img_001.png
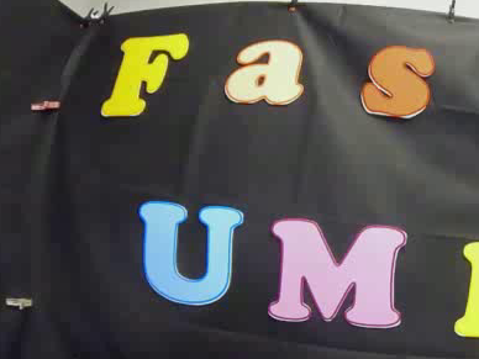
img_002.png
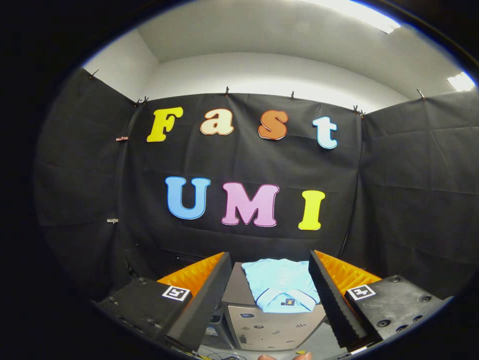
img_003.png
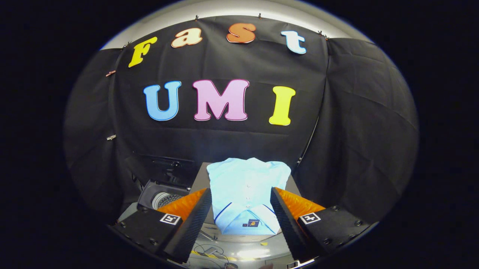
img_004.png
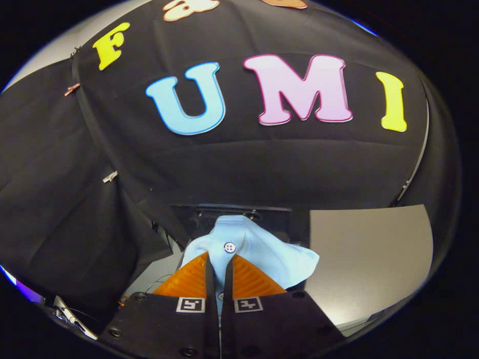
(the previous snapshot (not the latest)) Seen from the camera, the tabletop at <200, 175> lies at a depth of 458 millimetres.
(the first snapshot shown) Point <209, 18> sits 1279 millimetres from the camera.
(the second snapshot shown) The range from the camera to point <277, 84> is 1099 millimetres.
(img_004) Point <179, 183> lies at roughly 862 millimetres from the camera.
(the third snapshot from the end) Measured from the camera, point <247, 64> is 1180 millimetres away.
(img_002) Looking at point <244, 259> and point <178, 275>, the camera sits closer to point <178, 275>.
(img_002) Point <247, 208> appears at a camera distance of 1034 millimetres.
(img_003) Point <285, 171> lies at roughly 449 millimetres from the camera.
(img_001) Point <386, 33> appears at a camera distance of 1076 millimetres.
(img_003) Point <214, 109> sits 784 millimetres from the camera.
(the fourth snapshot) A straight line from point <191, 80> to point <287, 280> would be 682 millimetres long.
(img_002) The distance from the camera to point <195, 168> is 1071 millimetres.
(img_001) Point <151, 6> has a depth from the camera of 1426 millimetres.
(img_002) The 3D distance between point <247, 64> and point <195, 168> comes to 1204 millimetres.
